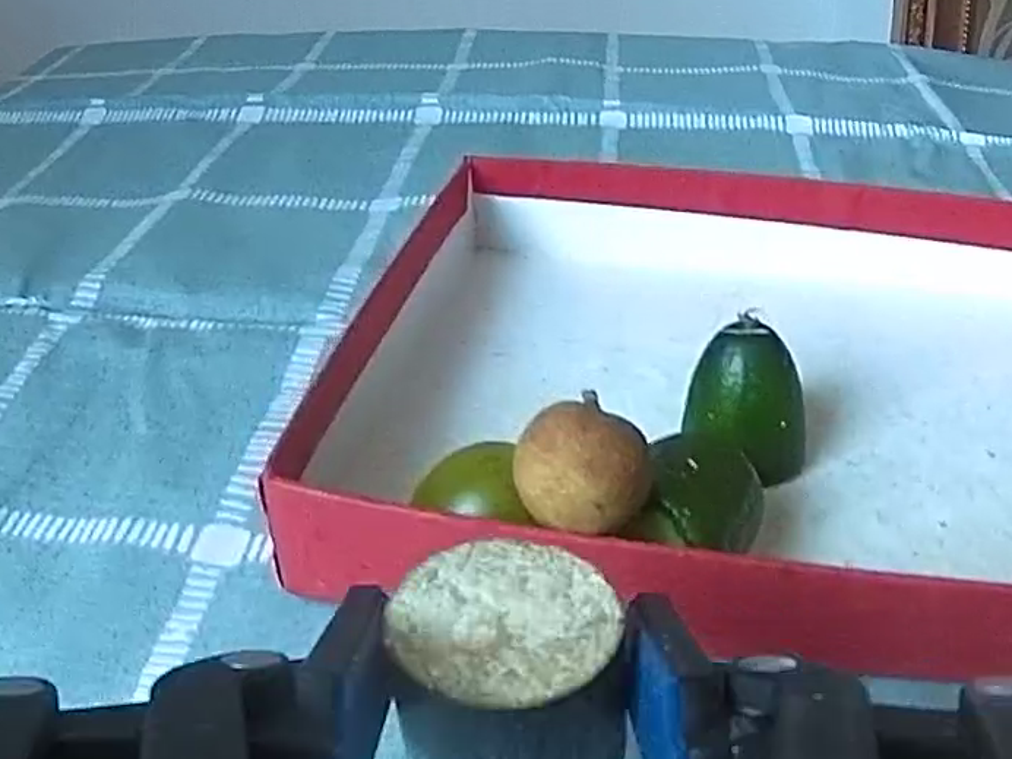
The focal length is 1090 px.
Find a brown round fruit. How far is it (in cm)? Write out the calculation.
Position in the image: (582, 461)
Edges: (527, 427), (635, 512)
Span in the image = √((635 - 527)² + (512 - 427)²) = 137 px
Real span ≈ 2.6 cm
Distance = focal length × real span / span in the image = 1090 × 2.6 / 137 = 20.7 cm
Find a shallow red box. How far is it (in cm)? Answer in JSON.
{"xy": [980, 350], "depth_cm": 32.1}
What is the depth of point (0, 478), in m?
0.27
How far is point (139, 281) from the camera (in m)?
0.37
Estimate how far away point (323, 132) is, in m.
0.51
